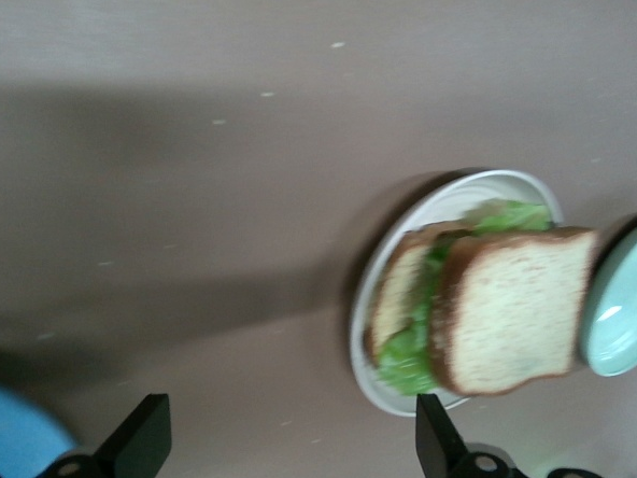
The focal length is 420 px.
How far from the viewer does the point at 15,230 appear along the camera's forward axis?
7.19 inches

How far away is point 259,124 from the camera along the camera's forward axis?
0.22m

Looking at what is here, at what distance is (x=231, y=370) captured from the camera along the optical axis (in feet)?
0.86

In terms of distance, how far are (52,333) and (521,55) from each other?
32.8cm

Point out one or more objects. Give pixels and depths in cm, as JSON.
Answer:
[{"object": "top slice", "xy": [513, 310], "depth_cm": 25.9}]

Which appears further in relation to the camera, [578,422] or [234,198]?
[578,422]

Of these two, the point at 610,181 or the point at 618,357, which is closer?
the point at 610,181

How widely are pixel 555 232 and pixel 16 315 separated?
306 mm

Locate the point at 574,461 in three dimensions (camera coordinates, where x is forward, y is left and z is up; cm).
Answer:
(57.7, -36.1, -31.4)

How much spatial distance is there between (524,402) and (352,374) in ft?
0.84

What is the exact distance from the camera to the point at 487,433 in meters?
0.44

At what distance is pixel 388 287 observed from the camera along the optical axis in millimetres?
265

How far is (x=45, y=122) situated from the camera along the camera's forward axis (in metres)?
0.17

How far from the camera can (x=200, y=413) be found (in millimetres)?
261

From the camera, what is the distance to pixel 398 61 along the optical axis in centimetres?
24.1

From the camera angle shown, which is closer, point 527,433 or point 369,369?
point 369,369

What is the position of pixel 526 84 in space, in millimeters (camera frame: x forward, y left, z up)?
(293, -147, 109)
